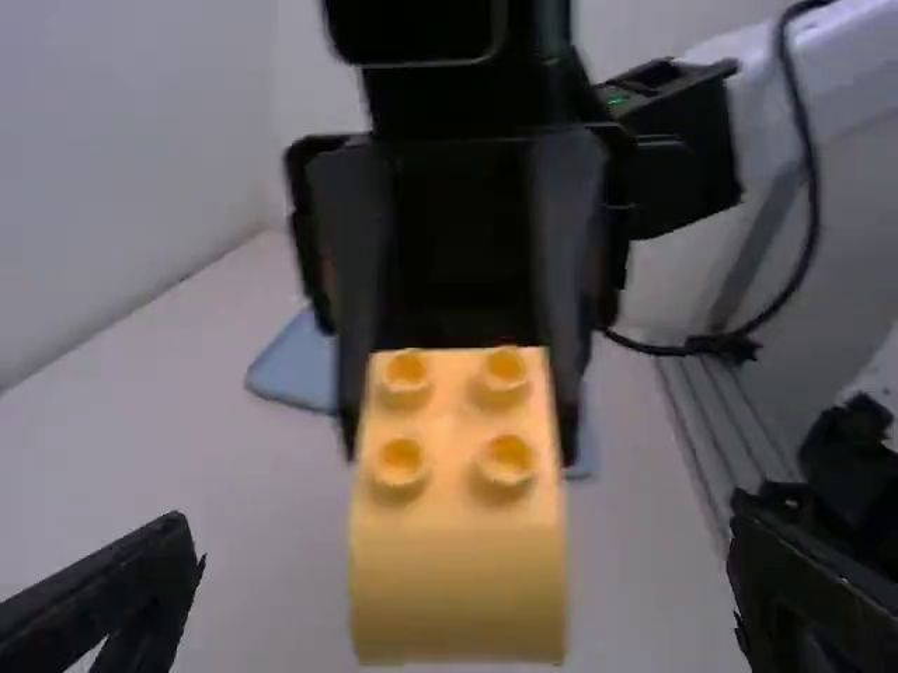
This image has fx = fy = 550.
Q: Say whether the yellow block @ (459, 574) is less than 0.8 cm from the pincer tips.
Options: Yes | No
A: No
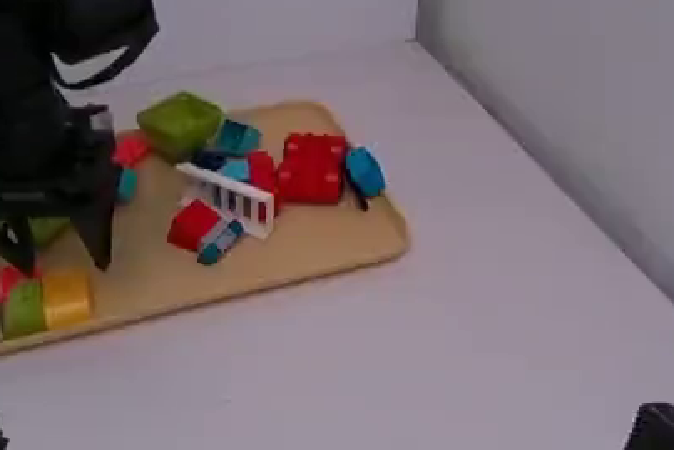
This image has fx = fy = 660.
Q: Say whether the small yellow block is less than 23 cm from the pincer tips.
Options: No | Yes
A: No
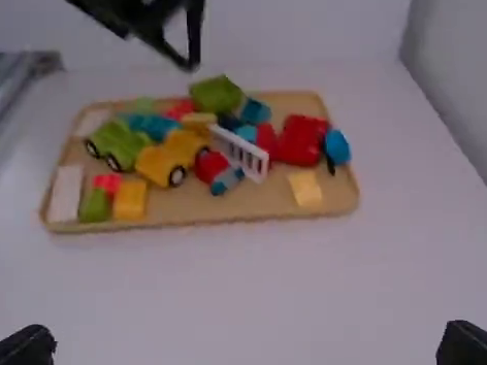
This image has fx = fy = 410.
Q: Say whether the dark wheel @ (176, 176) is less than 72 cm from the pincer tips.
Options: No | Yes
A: Yes
